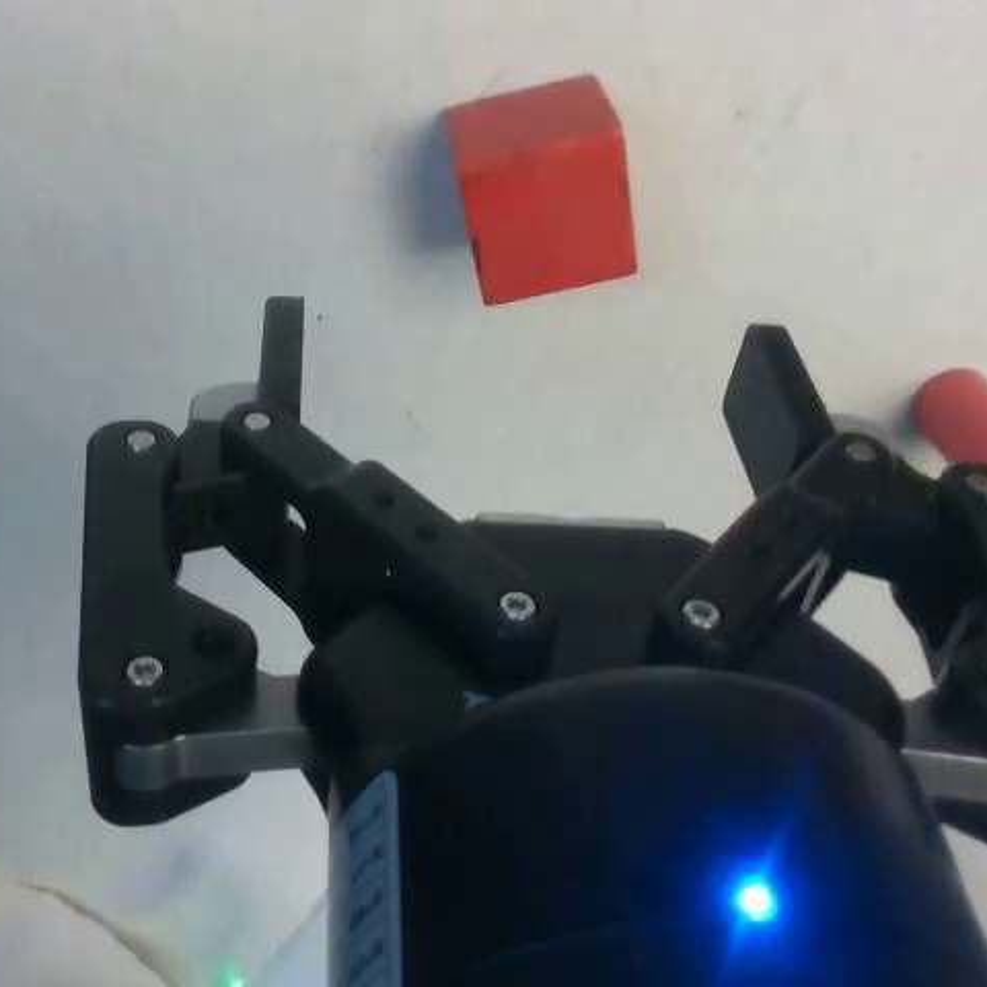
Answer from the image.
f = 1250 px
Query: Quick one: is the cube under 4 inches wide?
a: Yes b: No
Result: a: Yes
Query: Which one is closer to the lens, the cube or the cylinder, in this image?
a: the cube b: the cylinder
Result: a: the cube
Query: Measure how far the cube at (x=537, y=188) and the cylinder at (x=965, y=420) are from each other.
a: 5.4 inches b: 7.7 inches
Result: b: 7.7 inches
